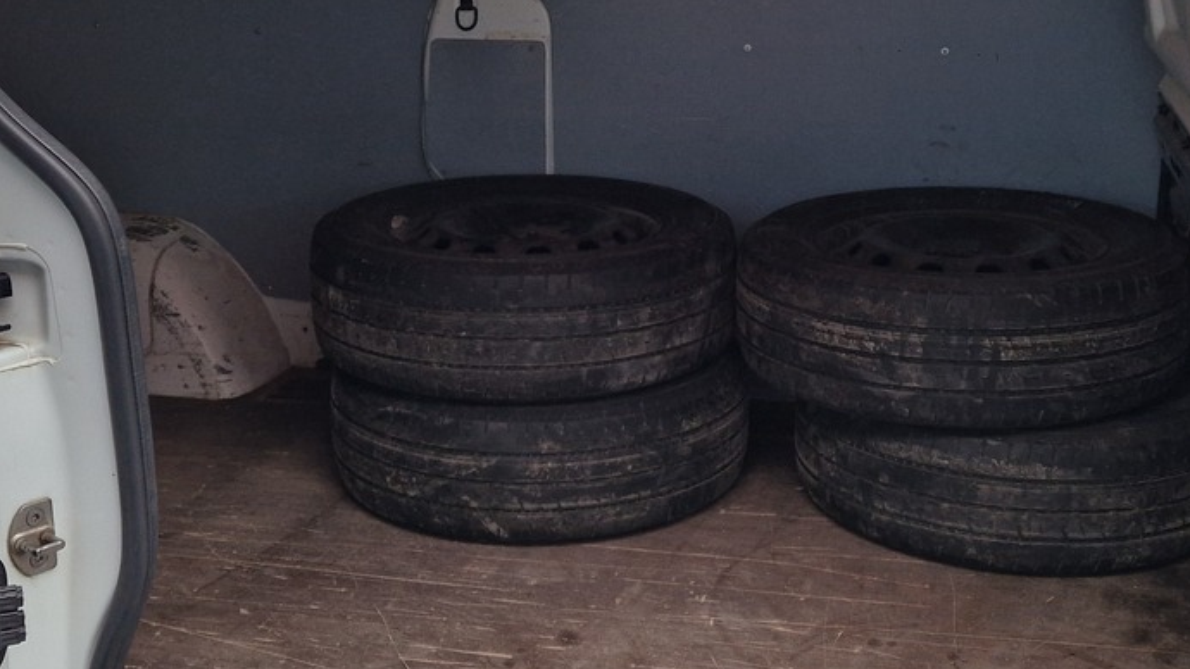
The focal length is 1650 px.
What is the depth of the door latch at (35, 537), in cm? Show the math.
Opposite edges: (36, 498), (35, 576)
Actual span ≈ 6.0 cm
Span in the image = sqrt((36 - 35)^2 + (576 - 498)^2) = 78 px
Depth = focal length * actual span / span in the image = 1650 * 6.0 / 78 = 126.9 cm
